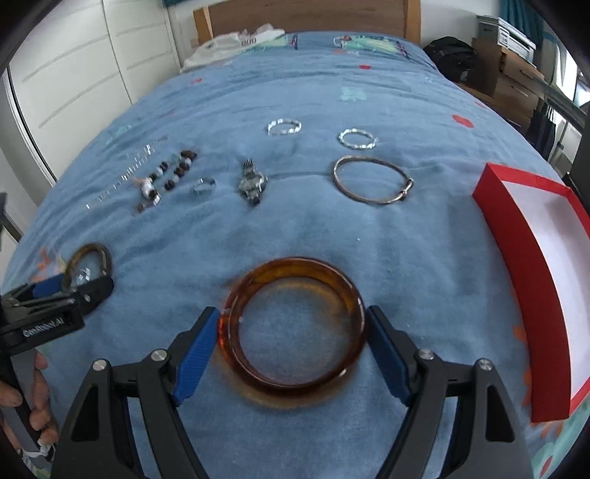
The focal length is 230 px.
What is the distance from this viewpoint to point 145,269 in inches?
5.78

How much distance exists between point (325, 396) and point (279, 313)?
50mm

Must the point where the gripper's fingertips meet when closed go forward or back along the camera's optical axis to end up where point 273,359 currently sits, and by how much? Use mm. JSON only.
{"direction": "back", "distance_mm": 25}

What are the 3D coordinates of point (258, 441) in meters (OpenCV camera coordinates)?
(-0.016, 0.095, 0.081)

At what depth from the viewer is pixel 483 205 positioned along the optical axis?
13.8 centimetres

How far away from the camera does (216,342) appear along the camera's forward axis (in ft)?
0.356

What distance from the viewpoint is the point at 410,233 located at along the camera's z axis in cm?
13.5

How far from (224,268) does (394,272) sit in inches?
4.05

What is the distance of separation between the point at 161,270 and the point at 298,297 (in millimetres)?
101

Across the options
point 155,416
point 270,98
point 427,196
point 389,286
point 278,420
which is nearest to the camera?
point 155,416

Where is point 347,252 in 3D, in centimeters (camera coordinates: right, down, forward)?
(3.4, 0.2, 13.2)

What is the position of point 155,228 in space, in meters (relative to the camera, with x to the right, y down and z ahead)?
(-0.116, -0.017, 0.168)

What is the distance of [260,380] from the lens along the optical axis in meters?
0.095

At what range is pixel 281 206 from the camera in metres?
0.162

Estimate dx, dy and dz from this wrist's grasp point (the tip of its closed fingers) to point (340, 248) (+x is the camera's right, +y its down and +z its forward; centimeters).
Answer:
(2.8, -3.6, 0.5)

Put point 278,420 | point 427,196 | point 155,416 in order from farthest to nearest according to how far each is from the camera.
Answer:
point 427,196 → point 278,420 → point 155,416

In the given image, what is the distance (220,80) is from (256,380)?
0.649 metres

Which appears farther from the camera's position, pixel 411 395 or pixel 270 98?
pixel 270 98

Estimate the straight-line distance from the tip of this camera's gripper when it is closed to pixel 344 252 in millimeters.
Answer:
46

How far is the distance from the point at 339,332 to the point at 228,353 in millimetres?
57

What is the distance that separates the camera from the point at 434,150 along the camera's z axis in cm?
19.7

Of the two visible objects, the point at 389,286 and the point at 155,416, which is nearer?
the point at 155,416

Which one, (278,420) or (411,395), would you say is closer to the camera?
(411,395)

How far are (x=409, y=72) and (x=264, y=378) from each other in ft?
2.702

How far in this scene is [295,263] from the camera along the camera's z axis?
0.125 metres

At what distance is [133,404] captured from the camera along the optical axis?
9.1cm

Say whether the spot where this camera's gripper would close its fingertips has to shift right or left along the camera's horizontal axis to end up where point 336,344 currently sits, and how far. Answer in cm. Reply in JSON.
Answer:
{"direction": "right", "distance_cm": 2.1}
